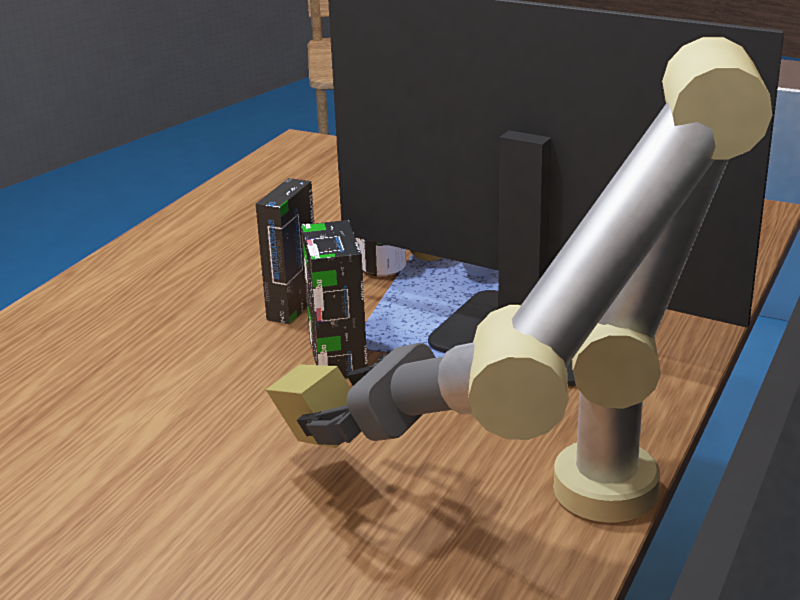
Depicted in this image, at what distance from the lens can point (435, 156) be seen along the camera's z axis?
59.60 inches

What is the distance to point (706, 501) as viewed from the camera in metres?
2.364

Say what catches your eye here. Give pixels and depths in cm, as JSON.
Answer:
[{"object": "box", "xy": [335, 295], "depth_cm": 143.8}]

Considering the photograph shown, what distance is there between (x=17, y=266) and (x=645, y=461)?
8.246 ft

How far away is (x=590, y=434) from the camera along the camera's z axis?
1.216 metres

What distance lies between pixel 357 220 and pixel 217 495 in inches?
18.74

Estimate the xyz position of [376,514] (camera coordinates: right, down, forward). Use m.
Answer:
(-0.024, 0.222, 1.257)

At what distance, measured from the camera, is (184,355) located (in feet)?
5.109

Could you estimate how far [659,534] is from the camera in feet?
7.483

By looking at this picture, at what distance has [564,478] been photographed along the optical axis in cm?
124.4

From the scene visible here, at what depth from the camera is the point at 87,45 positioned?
398.7 centimetres

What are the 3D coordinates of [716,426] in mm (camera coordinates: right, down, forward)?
(675, 270, 2589)

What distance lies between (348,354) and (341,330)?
3.5 cm

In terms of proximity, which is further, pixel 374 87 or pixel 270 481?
pixel 374 87

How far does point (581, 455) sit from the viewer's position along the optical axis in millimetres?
1240

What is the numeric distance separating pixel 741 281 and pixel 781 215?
560 millimetres

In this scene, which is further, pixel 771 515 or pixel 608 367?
pixel 608 367

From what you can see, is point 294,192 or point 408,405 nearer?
point 408,405
